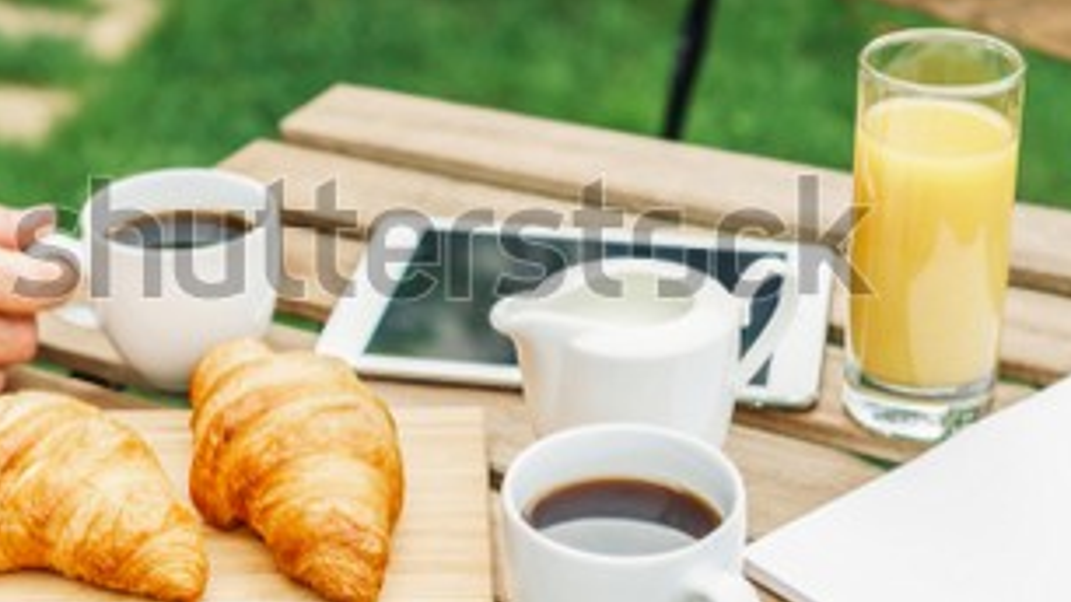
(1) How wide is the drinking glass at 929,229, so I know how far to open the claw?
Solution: Something like 0.2 feet.
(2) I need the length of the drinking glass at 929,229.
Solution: Maybe 0.5 feet.
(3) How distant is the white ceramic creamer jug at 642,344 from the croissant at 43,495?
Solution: Approximately 0.7 feet.
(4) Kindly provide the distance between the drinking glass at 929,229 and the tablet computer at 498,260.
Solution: Looks like 0.7 feet.
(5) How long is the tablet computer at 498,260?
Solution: That's around 0.7 feet.
